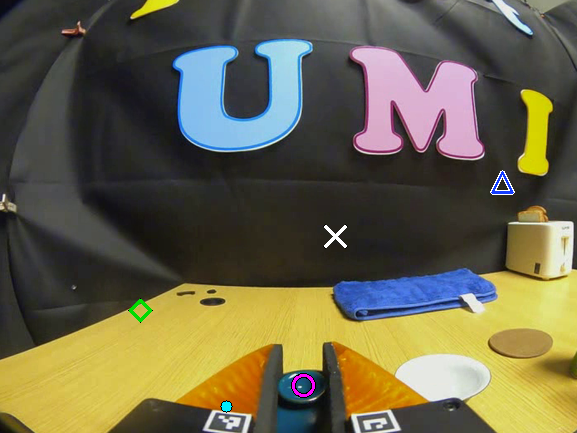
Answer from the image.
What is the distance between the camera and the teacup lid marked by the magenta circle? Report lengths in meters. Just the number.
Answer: 0.102
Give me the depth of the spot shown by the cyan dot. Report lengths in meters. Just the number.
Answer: 0.071
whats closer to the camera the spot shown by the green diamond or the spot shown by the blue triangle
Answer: spot shown by the green diamond
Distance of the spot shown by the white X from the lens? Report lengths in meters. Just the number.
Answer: 0.631
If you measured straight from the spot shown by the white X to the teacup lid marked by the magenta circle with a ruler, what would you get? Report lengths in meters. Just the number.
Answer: 0.541
